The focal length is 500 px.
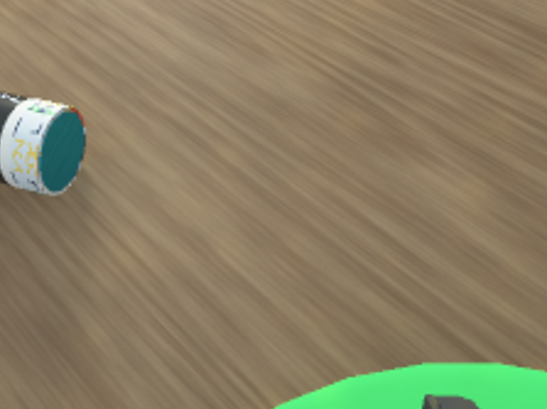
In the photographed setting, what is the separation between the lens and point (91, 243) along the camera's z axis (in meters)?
0.171

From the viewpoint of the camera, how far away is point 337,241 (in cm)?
17.7

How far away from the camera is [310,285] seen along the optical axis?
0.169 meters

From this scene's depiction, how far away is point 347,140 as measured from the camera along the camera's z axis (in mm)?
196
